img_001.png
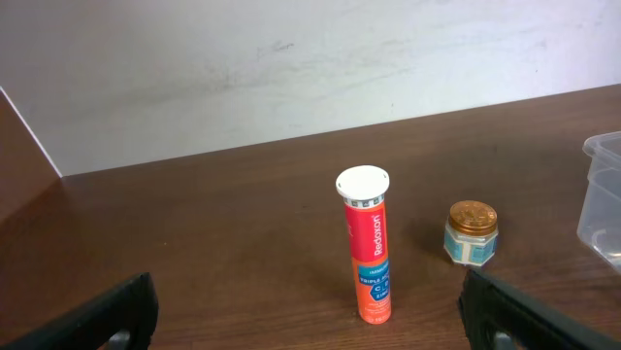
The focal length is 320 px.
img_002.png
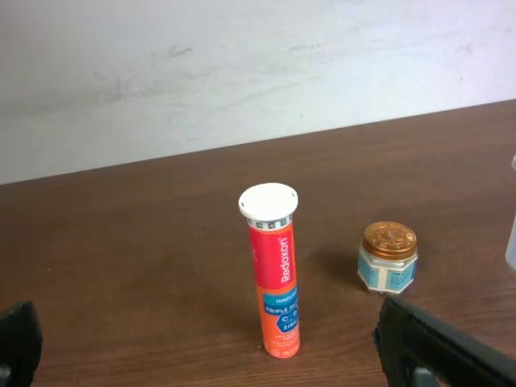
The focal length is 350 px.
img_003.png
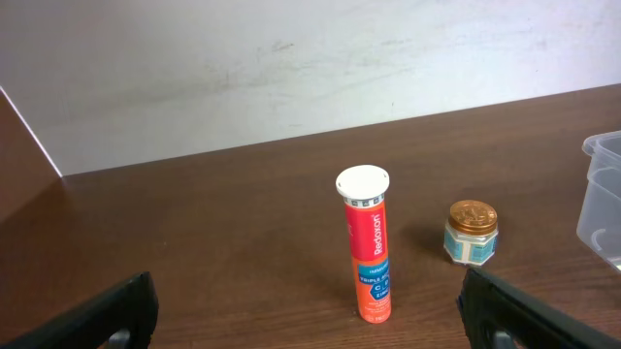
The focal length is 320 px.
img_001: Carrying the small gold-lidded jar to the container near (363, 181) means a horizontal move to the left in the frame.
